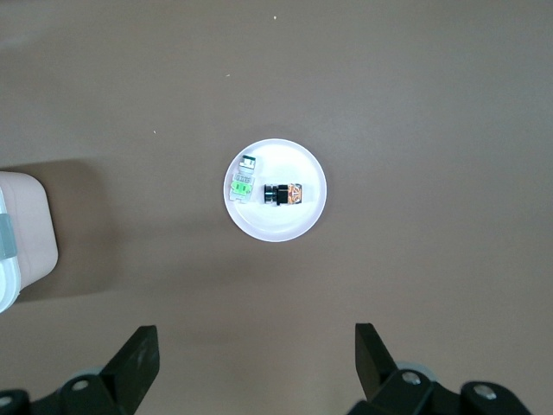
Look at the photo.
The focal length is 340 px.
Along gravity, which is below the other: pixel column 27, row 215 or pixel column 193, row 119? pixel column 193, row 119
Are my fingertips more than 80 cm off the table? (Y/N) N
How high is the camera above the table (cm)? approx. 61.6 cm
